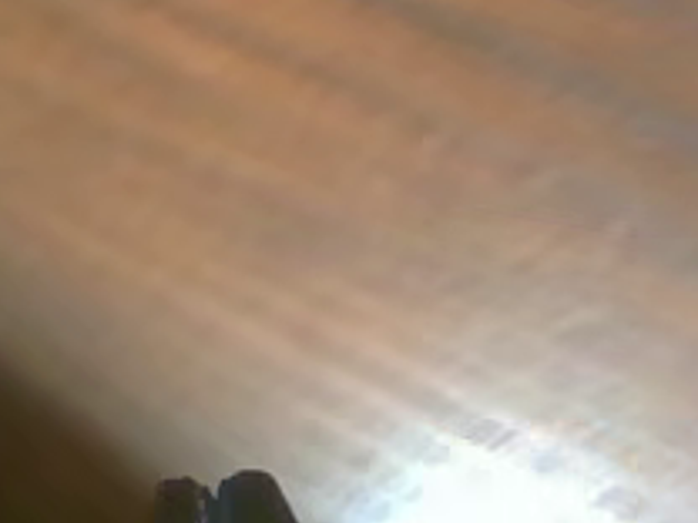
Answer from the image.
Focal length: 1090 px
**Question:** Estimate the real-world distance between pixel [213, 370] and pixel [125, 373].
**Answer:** 2.0 cm.

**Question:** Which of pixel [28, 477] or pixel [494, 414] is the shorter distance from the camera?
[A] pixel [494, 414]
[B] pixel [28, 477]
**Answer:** A

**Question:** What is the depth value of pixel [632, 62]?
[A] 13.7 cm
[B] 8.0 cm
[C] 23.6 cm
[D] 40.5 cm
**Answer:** A

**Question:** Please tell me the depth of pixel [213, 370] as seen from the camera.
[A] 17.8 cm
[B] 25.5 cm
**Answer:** A

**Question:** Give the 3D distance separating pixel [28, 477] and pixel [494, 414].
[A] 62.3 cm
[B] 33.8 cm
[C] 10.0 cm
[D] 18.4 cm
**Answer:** C

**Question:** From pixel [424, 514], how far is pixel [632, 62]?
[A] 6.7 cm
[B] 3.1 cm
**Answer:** A

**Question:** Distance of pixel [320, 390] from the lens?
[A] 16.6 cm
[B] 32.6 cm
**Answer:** A

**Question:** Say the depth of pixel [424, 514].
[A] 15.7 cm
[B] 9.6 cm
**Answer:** A

